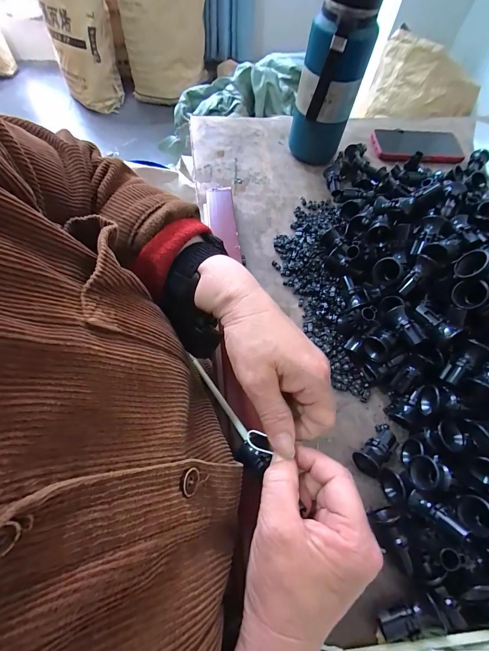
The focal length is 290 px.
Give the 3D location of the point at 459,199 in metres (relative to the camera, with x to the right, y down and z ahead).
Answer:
(0.256, -0.151, 0.350)

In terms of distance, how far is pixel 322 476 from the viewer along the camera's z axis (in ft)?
0.630

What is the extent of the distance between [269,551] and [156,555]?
0.068m

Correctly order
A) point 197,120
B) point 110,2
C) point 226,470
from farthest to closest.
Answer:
point 110,2
point 197,120
point 226,470

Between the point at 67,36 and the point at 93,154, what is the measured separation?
1.765 metres

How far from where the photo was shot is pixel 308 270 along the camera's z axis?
398 mm

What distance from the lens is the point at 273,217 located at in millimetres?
453

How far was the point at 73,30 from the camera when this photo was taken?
1.351 m

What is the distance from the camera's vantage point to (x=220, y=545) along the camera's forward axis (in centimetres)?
18.1

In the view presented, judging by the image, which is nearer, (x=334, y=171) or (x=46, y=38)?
(x=334, y=171)

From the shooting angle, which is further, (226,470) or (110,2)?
(110,2)

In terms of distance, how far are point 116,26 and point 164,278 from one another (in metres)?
2.077

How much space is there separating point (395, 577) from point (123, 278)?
34.0cm

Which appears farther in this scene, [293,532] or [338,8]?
[338,8]

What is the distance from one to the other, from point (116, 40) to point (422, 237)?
216.5 centimetres

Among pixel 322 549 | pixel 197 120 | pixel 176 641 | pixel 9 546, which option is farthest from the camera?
pixel 197 120

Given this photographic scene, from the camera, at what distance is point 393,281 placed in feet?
1.093

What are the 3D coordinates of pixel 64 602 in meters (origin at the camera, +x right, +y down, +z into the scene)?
(-0.067, 0.104, 0.109)

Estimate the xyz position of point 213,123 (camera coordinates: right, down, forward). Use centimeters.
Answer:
(-5.7, -37.8, 55.3)

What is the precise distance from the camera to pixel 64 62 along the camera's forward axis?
59.78 inches

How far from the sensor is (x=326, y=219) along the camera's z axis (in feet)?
1.472

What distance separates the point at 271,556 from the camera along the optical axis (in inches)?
6.49

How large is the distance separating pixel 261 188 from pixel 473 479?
460 millimetres
